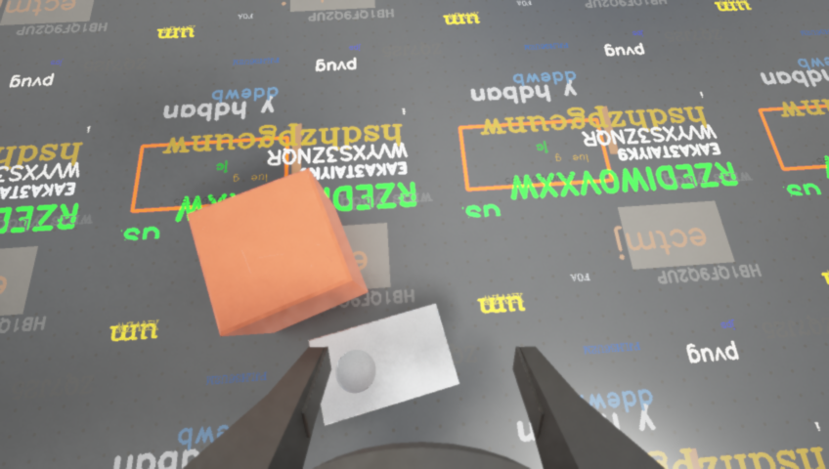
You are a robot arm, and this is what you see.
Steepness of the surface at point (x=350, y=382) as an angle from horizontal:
1 degree
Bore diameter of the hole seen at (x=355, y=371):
2.0 centimeters
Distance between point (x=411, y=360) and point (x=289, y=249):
8.0 centimeters
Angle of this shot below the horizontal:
75 degrees
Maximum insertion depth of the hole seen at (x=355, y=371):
0.4 centimeters
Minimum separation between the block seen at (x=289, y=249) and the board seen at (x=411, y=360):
1.1 centimeters
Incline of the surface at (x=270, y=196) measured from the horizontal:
0 degrees
